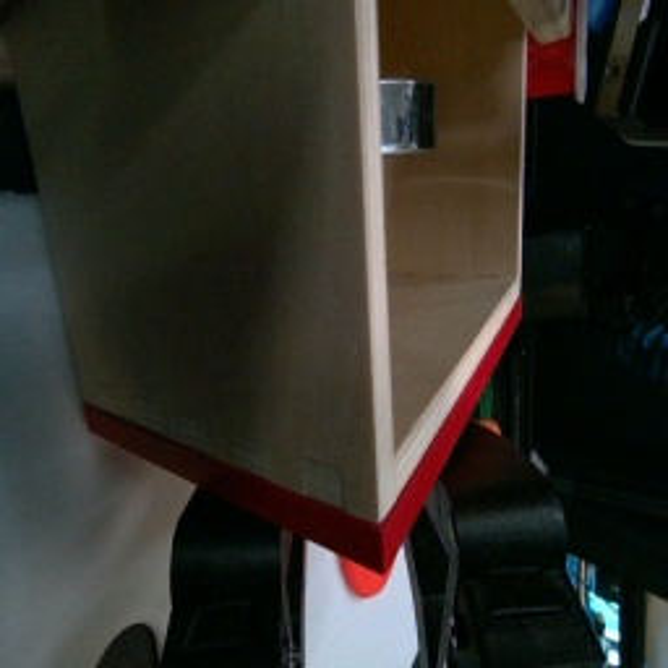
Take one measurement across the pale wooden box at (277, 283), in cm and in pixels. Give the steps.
Real size ≈ 12.0 cm
Opposite edges: (61, 283), (517, 283)
Size in the image = 517 - 61 = 456 px
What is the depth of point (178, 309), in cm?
7.5
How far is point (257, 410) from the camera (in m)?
0.07
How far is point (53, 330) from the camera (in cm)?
10.1
